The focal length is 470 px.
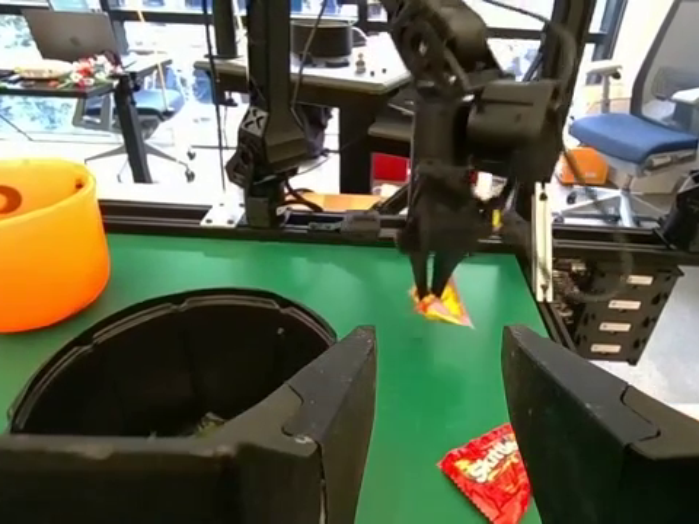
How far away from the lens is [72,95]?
1.727 m

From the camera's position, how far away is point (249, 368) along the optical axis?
1.185 feet

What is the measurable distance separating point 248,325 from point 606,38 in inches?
132.52

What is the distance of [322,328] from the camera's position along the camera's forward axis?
0.313 m

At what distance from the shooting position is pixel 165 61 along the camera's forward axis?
2.267m

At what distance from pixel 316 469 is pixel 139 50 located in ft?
8.700

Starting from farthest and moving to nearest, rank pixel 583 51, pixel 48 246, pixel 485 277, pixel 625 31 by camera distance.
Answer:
pixel 625 31
pixel 485 277
pixel 583 51
pixel 48 246

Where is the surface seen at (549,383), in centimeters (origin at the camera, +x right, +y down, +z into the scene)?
(3.2, 1.9, 7.3)

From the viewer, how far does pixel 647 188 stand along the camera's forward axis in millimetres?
2419

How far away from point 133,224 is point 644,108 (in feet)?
9.266

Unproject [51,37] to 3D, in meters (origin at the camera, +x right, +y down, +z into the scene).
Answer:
(-1.180, -0.894, 1.946)

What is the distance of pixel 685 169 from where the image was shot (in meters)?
2.298

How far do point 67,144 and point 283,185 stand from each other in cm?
324.4

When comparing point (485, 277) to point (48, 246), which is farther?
point (485, 277)

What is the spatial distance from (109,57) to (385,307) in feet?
6.521

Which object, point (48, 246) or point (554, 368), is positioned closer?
point (554, 368)

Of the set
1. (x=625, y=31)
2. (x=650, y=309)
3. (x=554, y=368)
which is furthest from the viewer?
(x=625, y=31)

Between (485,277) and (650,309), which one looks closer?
(485,277)

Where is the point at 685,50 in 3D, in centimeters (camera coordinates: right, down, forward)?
(171.5, -108.4, 228.7)

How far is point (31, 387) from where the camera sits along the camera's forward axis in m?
0.263

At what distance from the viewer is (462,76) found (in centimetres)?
37.6

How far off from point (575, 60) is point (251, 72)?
1.217 feet

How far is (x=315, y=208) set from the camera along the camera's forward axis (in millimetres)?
703
